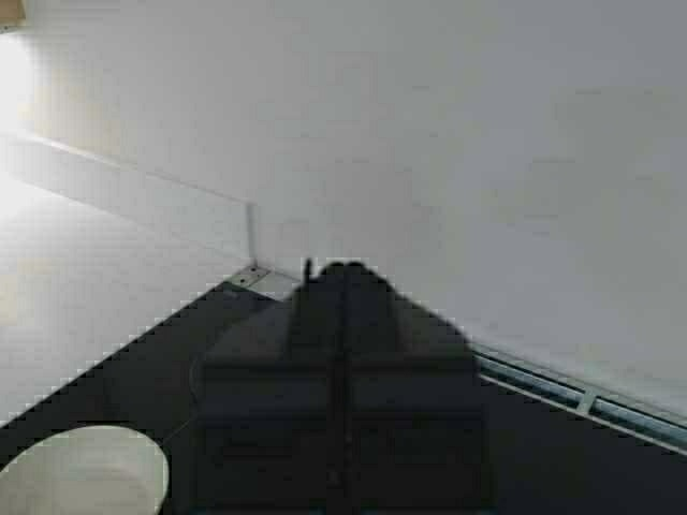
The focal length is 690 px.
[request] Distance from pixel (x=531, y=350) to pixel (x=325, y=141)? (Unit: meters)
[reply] 0.381 meters
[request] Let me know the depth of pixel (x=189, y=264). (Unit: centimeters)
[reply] 107.1 centimeters
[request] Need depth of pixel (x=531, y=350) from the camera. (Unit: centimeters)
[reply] 87.5 centimeters
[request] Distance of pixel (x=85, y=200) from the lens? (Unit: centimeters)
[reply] 125.8 centimeters
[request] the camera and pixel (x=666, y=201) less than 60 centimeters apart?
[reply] no
